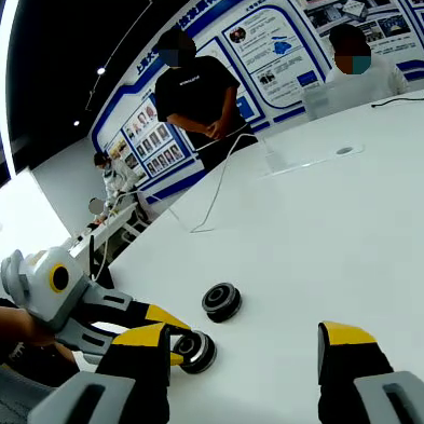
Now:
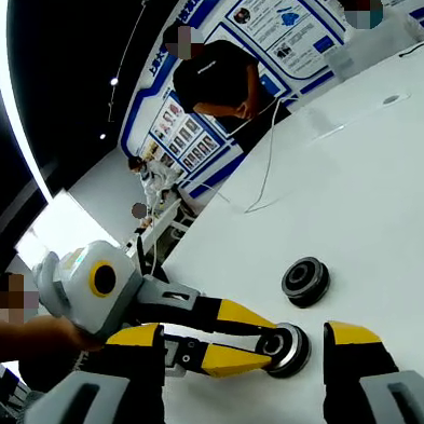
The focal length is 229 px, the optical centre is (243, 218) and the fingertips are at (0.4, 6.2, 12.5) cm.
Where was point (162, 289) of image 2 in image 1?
[103, 293]
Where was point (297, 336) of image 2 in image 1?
[205, 341]
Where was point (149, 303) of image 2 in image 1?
[92, 303]
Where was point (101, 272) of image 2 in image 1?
[59, 272]
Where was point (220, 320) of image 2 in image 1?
[147, 320]
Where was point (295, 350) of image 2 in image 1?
[201, 352]
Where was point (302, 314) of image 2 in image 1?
[214, 326]
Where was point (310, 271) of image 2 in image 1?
[225, 294]
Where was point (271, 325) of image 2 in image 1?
[186, 330]
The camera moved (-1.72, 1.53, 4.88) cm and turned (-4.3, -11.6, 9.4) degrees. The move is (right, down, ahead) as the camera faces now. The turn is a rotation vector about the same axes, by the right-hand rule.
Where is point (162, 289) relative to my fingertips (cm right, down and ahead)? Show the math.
In image 1: (103, 293)
Lens distortion: too large to triangulate
Depth ≈ 18.7 cm
Right of the camera ≈ -7.2 cm
Down from the camera ≈ 6.3 cm
Offset = (right, down, depth) - fingertips = (-7.2, 6.3, 18.7) - (0.4, 6.2, 12.5) = (-7.6, 0.1, 6.2) cm
Between the fingers? no
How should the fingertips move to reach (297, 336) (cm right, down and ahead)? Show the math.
In image 1: (205, 341)
Lens distortion: too large to triangulate
Depth ≈ 14.3 cm
Right of the camera ≈ 3.8 cm
Down from the camera ≈ 8.3 cm
Offset = (right, down, depth) - fingertips = (3.8, 8.3, 14.3) - (0.4, 6.2, 12.5) = (3.4, 2.1, 1.8) cm
Between the fingers? no
